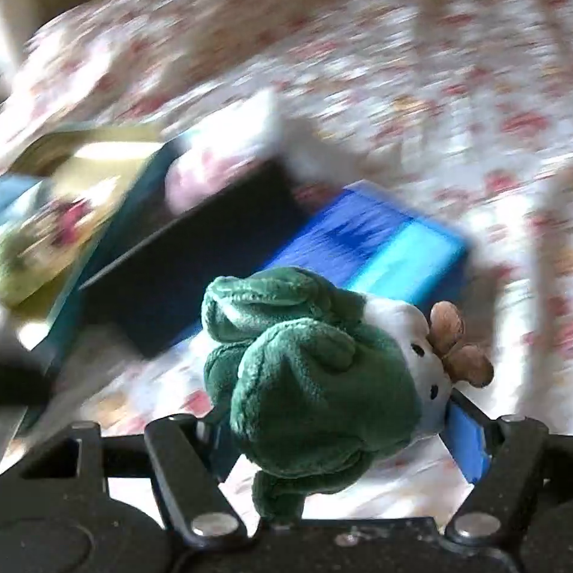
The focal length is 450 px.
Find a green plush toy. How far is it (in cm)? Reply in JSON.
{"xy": [325, 378], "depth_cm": 10.2}
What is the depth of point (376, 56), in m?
0.448
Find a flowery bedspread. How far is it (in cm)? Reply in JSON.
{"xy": [522, 64], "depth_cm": 43.6}
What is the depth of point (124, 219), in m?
0.315
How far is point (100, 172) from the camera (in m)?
0.377
